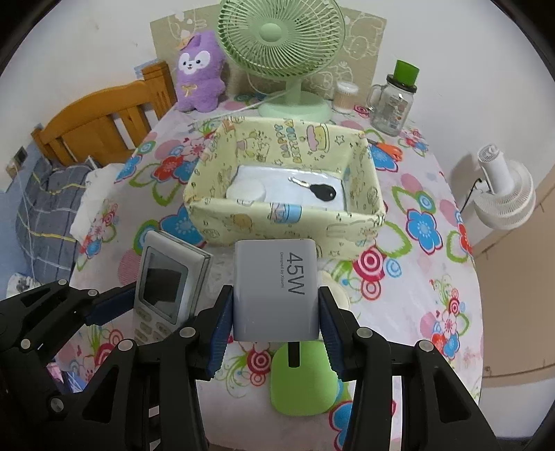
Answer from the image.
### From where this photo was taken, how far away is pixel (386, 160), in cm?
Approximately 36.6 centimetres.

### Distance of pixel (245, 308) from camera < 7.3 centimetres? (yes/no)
No.

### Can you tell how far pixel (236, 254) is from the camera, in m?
Approximately 0.119 metres.

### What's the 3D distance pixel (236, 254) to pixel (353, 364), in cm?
Approximately 8.3 centimetres.

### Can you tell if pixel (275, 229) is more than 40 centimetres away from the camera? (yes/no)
No.

